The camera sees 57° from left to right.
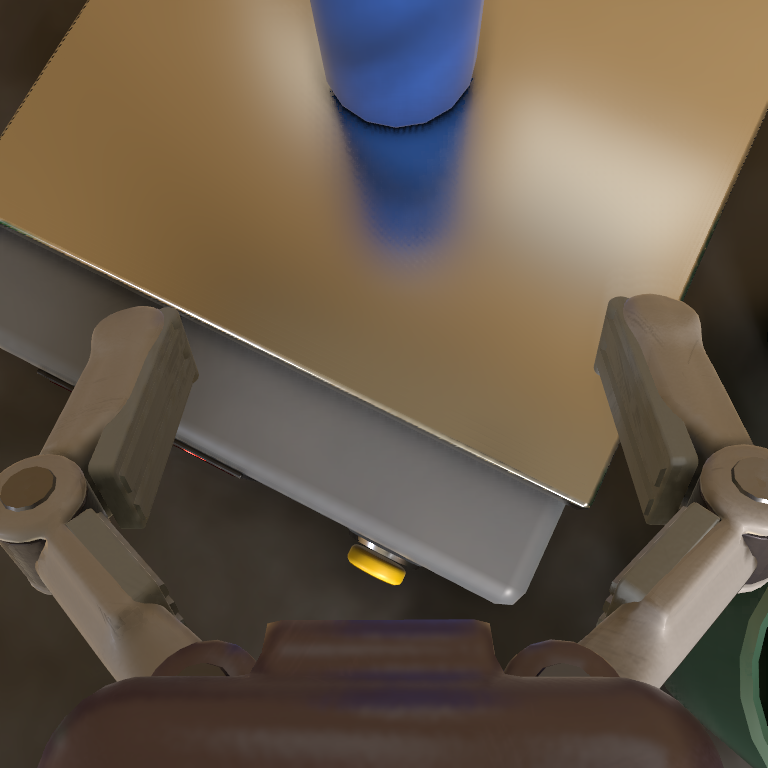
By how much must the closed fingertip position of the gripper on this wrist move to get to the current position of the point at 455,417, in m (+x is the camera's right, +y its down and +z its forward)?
(0.022, 0.020, 0.112)

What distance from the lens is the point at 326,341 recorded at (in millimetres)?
239

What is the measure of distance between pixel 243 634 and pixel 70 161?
0.195 meters

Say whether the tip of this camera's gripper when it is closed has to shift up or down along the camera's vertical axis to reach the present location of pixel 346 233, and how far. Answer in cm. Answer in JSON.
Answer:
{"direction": "up", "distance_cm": 4.4}

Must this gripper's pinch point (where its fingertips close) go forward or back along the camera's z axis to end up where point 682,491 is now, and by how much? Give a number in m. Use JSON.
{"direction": "back", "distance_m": 0.027}

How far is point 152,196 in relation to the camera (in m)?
0.252

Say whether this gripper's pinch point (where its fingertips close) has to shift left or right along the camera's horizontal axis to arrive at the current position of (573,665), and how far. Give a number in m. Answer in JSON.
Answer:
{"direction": "right", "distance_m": 0.018}

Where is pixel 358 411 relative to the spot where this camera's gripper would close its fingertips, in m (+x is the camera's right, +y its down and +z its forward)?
(-0.010, 0.018, 0.125)

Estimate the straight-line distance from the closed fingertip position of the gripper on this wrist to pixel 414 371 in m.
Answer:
0.116

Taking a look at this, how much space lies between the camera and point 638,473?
10.0cm

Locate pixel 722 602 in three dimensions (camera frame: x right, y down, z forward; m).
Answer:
(0.039, 0.025, 0.081)

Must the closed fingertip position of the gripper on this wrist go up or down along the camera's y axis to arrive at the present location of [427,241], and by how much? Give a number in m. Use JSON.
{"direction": "up", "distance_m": 0.041}

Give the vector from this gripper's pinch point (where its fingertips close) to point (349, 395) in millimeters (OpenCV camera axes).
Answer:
(-13, 12, 118)

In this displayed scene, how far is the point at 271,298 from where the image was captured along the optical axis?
24.3 centimetres

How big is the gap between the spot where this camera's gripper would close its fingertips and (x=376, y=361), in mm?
117

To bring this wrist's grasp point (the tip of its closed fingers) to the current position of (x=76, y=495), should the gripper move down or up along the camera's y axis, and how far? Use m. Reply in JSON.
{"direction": "down", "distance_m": 0.023}

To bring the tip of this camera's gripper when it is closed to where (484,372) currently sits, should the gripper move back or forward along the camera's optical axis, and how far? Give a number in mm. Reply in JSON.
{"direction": "forward", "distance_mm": 115}

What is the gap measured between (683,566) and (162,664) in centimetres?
5.7

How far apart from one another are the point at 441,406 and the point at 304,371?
0.158 ft

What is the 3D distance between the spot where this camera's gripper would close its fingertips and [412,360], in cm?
11.7
